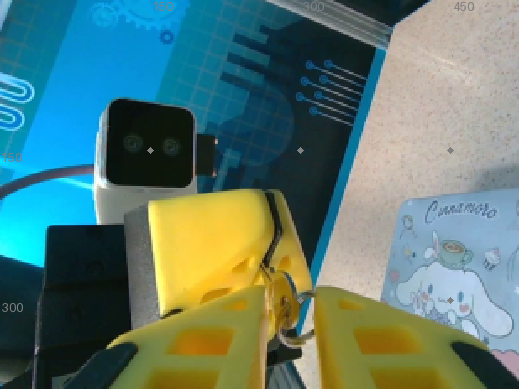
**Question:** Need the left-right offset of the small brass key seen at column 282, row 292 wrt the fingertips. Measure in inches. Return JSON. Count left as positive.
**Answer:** {"left_in": 0.1}

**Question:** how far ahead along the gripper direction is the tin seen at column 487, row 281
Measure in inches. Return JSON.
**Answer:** {"result_in": 5.0}

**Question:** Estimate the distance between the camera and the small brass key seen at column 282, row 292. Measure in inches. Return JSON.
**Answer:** {"result_in": 4.1}

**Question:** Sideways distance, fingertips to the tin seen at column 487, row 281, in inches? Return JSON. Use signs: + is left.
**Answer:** {"left_in": -5.5}

